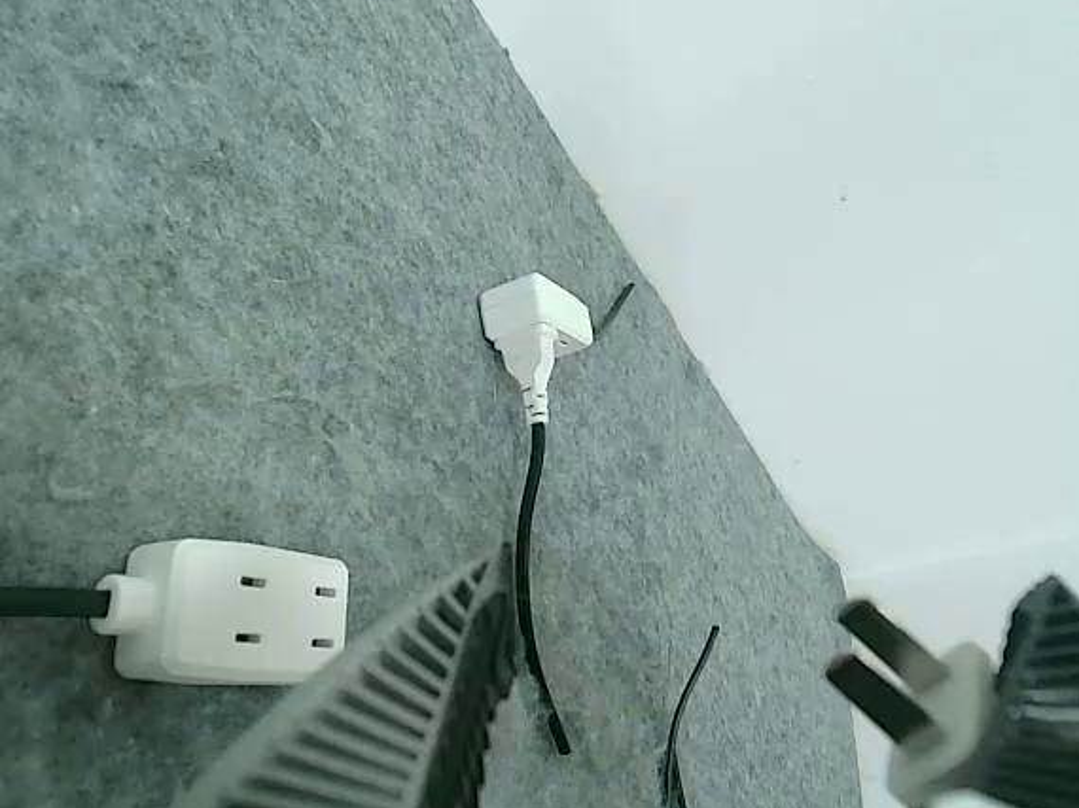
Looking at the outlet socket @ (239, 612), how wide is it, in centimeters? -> approximately 2.9 centimeters
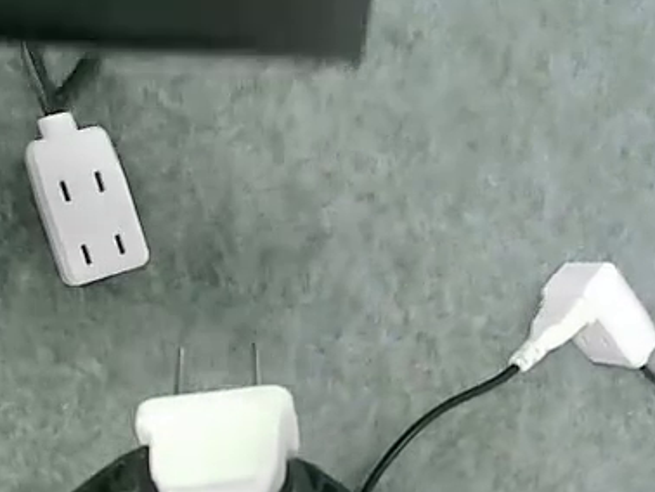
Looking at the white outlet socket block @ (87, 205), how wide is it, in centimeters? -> approximately 3.0 centimeters
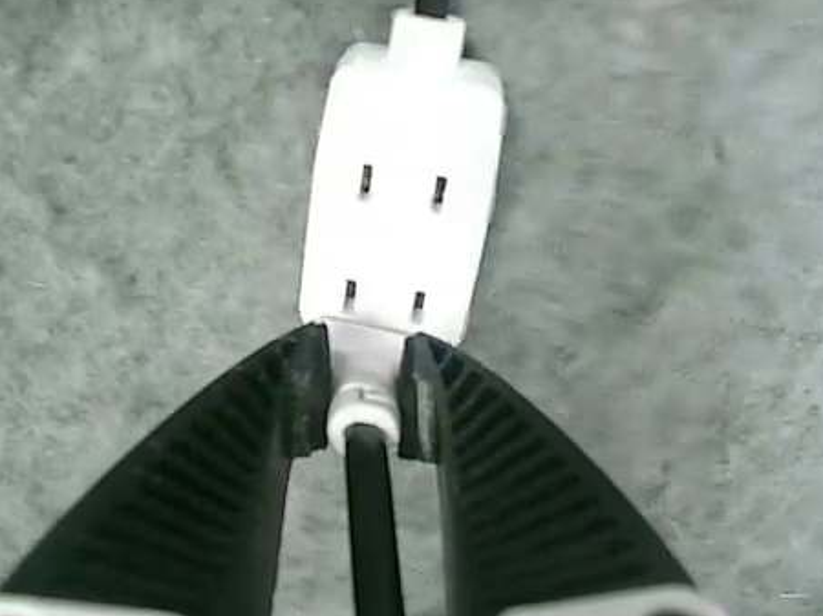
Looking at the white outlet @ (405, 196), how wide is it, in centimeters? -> approximately 3.1 centimeters
